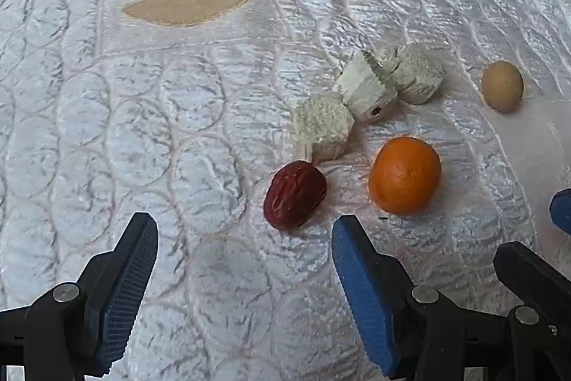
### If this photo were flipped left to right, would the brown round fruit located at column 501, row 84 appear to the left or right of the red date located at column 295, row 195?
left

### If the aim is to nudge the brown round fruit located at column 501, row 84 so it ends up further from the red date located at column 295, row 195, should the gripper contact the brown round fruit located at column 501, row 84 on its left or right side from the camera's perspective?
left

